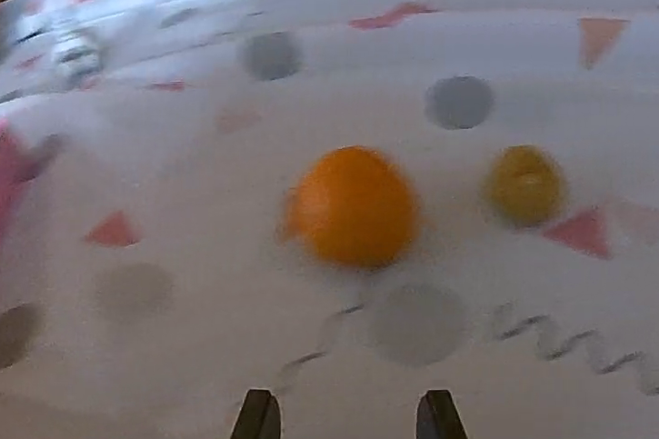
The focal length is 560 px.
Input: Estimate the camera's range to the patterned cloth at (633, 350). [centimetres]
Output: 15.2 cm
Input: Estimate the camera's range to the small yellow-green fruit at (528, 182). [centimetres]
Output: 18.0 cm
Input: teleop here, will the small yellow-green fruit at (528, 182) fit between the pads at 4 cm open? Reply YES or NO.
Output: YES
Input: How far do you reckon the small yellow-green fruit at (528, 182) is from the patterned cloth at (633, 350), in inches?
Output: 2.6 in
